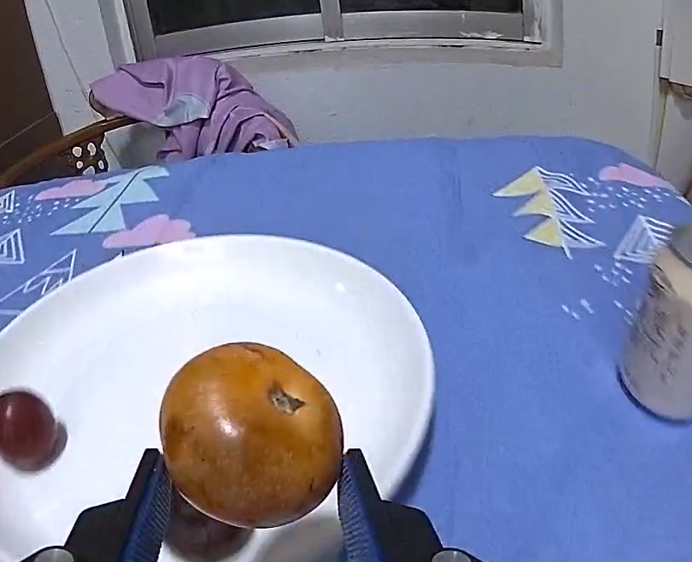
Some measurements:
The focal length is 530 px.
What distance is there between the surface at (537, 10) and the surface at (497, 356)? Measure in millimeters. Just the number.
1256
depth check: the surface at (624, 178) vs the surface at (258, 24), which is farther
surface at (258, 24)
Could you work out the distance between the surface at (107, 472) and the surface at (501, 140)? Measure in millimeters. Just the number.
499
I'd like the distance from the camera to the surface at (537, 10). Measure in millimeters. Just the number.
1196
Tell me whether the surface at (497, 356) is closer to the camera than the surface at (107, 472).
no
Is the surface at (501, 140) nearer than 300 millimetres to the camera or not?
no
i need the depth for the surface at (402, 331)
Measure in millimeters. Just the number.
267
Not the pixel distance, the real one: how far is the surface at (258, 24) from the surface at (402, 331)? Measure in millimeters. Just the number.
1298
